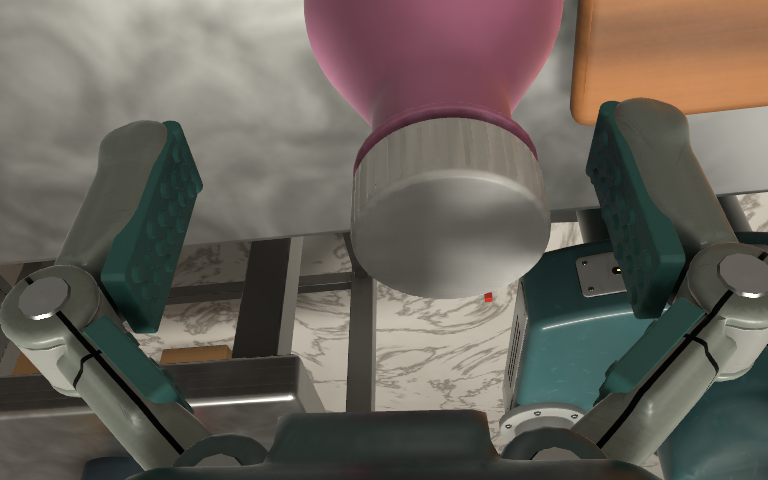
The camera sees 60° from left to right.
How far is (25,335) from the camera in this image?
0.284 feet

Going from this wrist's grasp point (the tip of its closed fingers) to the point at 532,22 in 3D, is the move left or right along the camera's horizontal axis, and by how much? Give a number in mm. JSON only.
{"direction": "right", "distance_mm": 27}

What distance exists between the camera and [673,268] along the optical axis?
0.09 metres

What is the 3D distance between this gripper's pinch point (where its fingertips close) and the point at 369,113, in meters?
0.01

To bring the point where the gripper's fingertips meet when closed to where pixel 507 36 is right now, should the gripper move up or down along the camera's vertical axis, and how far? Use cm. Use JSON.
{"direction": "up", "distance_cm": 1.9}

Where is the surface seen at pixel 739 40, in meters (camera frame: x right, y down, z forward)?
(0.145, -0.081, 0.273)

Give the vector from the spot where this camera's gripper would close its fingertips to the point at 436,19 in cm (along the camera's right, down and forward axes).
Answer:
(0.8, -2.1, -0.2)

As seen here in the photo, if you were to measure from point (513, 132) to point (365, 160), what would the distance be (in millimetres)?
24

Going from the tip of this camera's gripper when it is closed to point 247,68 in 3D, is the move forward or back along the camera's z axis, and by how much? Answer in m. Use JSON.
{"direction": "forward", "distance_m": 0.199}

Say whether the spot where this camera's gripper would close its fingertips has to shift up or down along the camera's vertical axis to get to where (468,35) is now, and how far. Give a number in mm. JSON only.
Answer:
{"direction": "up", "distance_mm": 18}

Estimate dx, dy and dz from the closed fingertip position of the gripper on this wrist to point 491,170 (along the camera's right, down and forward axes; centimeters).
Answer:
(1.4, 0.8, -2.5)

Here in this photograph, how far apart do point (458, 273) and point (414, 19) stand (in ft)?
0.15

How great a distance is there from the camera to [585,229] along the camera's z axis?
0.76 metres

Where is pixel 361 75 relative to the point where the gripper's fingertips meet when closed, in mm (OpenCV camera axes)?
(-5, -13, 6)

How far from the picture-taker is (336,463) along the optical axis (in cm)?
6.4

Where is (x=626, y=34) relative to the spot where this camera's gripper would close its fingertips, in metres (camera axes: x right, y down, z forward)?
(0.097, -0.066, 0.152)

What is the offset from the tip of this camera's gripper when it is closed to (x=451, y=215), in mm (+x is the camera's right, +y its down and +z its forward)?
(9, 14, -20)

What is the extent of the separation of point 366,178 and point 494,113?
0.072 ft

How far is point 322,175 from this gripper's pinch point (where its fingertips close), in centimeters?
25.6

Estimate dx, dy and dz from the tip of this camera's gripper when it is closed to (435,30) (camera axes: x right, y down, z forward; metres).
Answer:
(0.008, -0.019, -0.003)
